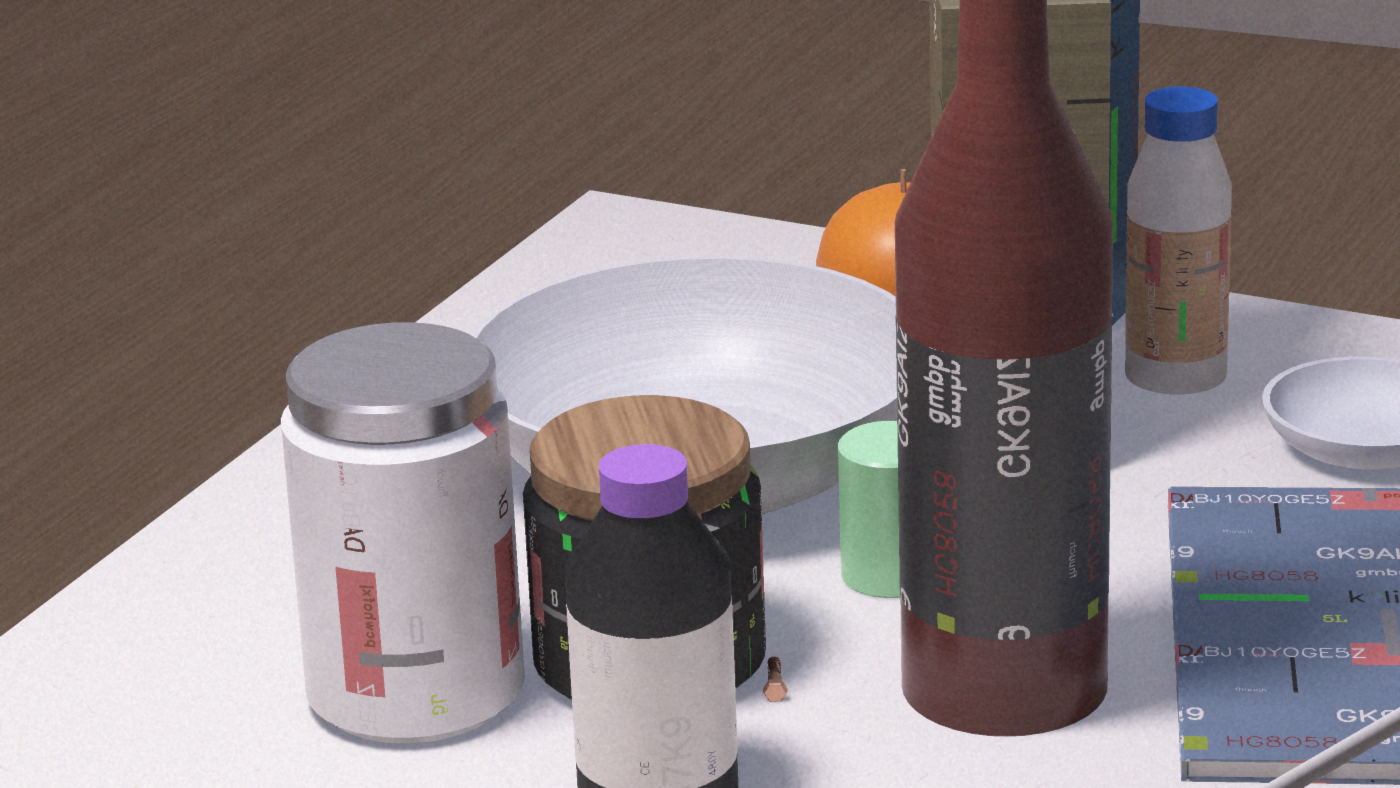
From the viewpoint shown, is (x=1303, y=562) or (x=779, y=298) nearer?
(x=1303, y=562)

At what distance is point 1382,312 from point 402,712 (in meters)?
2.513

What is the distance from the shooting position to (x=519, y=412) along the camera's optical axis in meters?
1.581

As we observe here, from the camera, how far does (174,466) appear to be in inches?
139.49

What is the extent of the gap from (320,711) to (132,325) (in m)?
2.487

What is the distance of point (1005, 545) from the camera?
4.406ft

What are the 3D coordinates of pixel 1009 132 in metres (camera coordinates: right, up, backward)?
(0.105, 0.089, -1.295)

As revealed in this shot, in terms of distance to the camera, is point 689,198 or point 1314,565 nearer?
point 1314,565

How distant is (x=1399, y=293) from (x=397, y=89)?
4.066 ft

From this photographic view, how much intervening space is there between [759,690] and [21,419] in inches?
91.87

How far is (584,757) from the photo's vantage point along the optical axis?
4.364 feet

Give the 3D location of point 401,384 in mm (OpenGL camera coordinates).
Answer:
(-105, 3, -1344)

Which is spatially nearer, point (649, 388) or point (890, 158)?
point (649, 388)

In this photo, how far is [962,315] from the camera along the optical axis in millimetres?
1309

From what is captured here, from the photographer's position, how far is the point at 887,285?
1635 millimetres

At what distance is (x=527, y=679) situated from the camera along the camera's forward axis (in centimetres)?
142.7

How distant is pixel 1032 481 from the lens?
4.373 feet

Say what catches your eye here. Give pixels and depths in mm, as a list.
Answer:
- bottle (1178,248): 1599 mm
